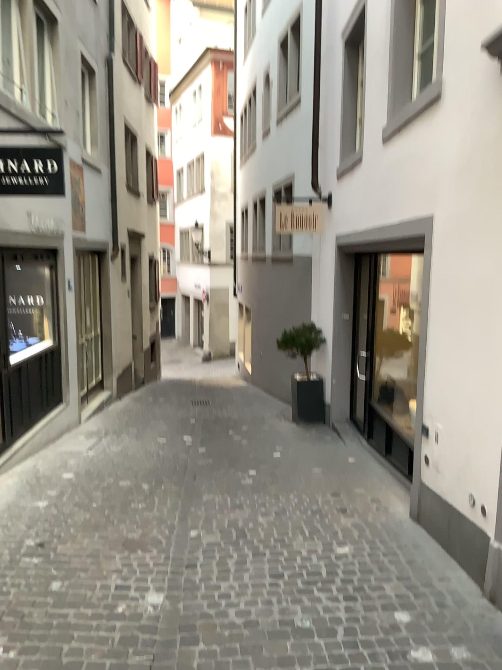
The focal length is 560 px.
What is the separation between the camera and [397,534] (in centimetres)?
387

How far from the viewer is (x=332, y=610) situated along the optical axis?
2936mm

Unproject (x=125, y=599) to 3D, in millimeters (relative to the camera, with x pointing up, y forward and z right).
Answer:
(-1450, 3049, -690)

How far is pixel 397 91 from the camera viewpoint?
178 inches

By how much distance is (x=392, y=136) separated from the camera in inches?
181

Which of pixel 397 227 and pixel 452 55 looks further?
pixel 397 227

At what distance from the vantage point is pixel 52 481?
16.3ft

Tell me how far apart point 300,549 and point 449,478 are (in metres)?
1.07

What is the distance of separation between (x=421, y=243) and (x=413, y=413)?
1.27 metres

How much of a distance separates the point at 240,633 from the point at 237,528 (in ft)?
4.28

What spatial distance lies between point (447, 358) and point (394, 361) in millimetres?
1103

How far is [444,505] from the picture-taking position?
362 cm

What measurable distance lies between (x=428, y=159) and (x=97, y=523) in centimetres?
352

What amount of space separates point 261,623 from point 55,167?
11.9ft

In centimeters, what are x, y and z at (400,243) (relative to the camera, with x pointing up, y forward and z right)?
(72, 450, 119)

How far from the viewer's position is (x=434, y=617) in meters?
2.84

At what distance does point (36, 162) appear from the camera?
4445 millimetres

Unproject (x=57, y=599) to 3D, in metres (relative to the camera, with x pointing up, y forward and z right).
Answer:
(-1.43, 3.01, -1.05)

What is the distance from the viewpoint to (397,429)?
476 centimetres
